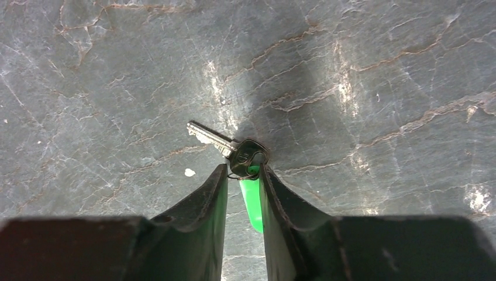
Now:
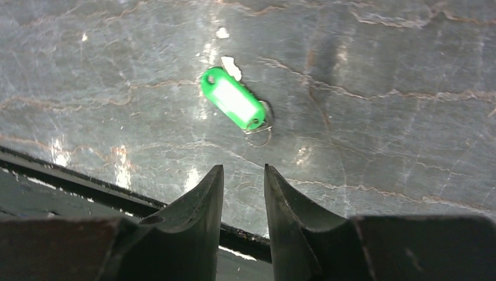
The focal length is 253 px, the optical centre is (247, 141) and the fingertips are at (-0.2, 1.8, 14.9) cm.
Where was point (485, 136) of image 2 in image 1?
[480, 139]
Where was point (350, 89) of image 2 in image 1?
[318, 163]
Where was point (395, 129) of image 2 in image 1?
[384, 174]
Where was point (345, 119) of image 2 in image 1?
[333, 187]
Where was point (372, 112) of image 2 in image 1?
[352, 170]
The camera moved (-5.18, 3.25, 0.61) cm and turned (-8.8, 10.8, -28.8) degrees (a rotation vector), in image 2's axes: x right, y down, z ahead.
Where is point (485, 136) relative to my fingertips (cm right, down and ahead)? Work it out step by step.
In image 1: (480, 139)
Lens distortion: small
With the camera's turn undone = (480, 139) rotated by (8.8, -10.8, 28.8) degrees = (389, 190)
Parallax in x = 389 - 485 = -96 px
Pixels from centre = 389 - 247 = 142 px
Depth = (focal length · move right - pixels from centre · move ahead) / parallax = (253 · (-5.18) - 142 · 0.61) / (-96) = (-1310.54 - 86.62) / (-96) = -1397.16 / (-96) = 14.6 cm
Right of the camera ≈ 13.9 cm
Down from the camera ≈ -0.3 cm
From the fingertips = (right, down, depth) - fingertips = (13.9, -0.3, 14.6) - (-0.2, 1.8, 14.9) = (14.1, -2.1, -0.3) cm
Between the fingers? no
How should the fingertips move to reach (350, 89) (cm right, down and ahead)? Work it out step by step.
In image 1: (318, 163)
Lens distortion: small
With the camera's turn undone = (318, 163) rotated by (8.8, -10.8, 28.8) degrees = (261, 144)
Parallax in x = 261 - 350 = -89 px
Pixels from centre = 261 - 247 = 14 px
Depth = (focal length · move right - pixels from centre · move ahead) / parallax = (253 · (-5.18) - 14 · 0.61) / (-89) = (-1310.54 - 8.54) / (-89) = -1319.08 / (-89) = 14.8 cm
Right of the camera = (x - centre x) · depth / focal length = (350 - 247) · 14.8 / 253 = 6.0 cm
Down from the camera = (y - centre y) · depth / focal length = (89 - 141) · 14.8 / 253 = -3.0 cm
From the fingertips = (right, down, depth) - fingertips = (6.0, -3.0, 14.8) - (-0.2, 1.8, 14.9) = (6.2, -4.8, -0.1) cm
Between the fingers? no
